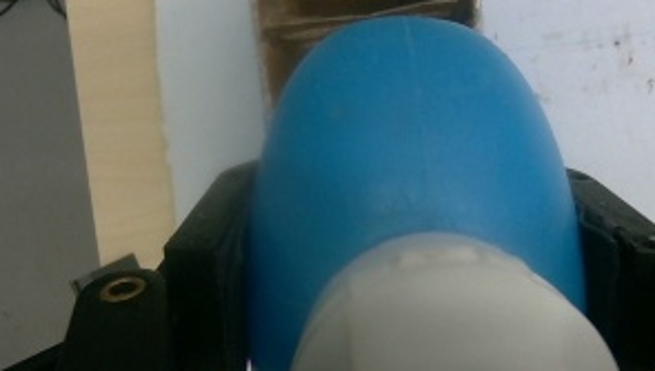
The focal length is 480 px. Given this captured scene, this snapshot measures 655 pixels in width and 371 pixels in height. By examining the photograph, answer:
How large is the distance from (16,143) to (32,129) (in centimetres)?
5.1

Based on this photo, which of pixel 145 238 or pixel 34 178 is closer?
pixel 145 238

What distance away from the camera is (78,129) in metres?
1.135

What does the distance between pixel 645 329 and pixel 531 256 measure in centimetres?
2.2

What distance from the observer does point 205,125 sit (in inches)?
16.27

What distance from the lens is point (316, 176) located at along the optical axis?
0.080 meters

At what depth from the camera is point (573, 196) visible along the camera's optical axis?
92 mm

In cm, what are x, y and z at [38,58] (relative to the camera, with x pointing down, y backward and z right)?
(-29.5, -113.5, -66.8)

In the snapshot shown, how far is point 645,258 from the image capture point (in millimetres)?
72

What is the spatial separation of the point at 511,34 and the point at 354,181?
0.345 metres

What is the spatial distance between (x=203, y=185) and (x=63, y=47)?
0.922m

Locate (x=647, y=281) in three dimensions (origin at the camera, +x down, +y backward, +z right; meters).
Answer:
(0.015, -0.073, 0.050)

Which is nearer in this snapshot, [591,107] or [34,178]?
[591,107]

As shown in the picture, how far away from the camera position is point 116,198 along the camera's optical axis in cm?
44.6

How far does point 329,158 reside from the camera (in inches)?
3.17

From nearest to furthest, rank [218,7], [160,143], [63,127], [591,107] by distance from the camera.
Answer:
[591,107]
[218,7]
[160,143]
[63,127]

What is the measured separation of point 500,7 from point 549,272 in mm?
344

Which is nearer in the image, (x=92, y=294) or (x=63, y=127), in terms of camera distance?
(x=92, y=294)

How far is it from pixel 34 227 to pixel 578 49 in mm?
1222

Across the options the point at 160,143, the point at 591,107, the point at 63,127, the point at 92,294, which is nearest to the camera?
the point at 92,294

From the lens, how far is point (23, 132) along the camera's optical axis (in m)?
1.159

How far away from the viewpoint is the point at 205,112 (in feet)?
1.353

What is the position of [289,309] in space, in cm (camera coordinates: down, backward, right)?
(2.0, -7.8, -0.6)
